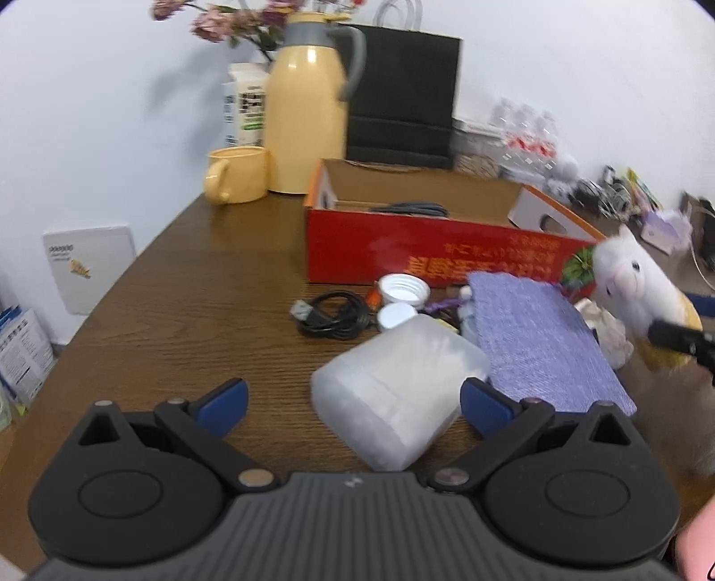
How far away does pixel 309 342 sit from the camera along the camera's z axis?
0.777 ft

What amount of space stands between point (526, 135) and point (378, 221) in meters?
0.657

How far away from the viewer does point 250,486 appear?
5.6 cm

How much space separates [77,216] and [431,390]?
1099 millimetres

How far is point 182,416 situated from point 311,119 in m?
0.484

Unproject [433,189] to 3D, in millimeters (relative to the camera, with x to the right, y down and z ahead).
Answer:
(118, -164, 473)

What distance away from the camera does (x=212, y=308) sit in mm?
262

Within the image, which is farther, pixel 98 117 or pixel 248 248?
pixel 98 117

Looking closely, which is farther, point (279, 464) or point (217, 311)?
point (217, 311)

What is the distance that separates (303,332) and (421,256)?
0.396ft

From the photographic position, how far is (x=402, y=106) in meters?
0.576

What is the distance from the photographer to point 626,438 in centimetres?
6.2

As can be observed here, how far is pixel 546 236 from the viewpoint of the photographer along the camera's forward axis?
10.77 inches

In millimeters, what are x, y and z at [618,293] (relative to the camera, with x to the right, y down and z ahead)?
(168, -3, 164)

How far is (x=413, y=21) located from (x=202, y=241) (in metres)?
0.660

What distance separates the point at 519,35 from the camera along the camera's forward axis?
54.9cm

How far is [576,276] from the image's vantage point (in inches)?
11.90

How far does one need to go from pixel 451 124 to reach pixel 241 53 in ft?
1.627

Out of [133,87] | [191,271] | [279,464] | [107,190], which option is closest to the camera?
[279,464]

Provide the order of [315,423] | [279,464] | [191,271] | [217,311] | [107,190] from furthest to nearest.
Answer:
[107,190] > [191,271] > [217,311] > [315,423] > [279,464]

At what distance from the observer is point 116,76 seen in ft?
1.775

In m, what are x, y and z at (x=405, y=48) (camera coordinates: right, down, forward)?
(0.099, -0.484, 0.509)

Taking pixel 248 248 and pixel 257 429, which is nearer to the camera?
pixel 257 429
